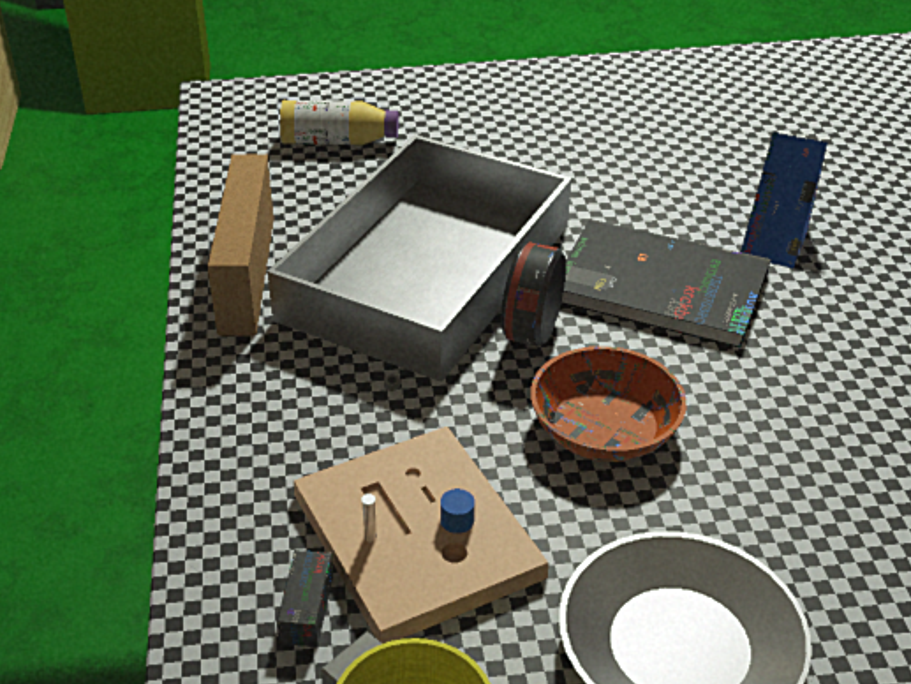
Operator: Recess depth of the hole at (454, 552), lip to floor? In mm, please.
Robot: 13
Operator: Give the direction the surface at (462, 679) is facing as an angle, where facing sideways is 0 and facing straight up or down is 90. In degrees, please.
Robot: 9
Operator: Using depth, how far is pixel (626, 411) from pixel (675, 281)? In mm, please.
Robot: 170
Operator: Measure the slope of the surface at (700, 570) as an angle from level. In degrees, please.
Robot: 31
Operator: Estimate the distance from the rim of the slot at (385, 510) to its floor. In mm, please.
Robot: 5
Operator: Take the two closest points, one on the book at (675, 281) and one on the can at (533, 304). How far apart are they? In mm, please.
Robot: 13
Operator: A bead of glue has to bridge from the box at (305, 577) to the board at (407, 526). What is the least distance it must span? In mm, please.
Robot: 4
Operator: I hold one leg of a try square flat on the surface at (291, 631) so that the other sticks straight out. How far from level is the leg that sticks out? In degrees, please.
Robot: 2
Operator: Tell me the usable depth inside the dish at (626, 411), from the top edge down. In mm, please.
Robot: 29
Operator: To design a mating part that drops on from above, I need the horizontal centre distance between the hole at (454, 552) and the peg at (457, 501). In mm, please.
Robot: 30
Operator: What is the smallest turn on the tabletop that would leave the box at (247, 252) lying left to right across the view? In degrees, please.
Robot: 88
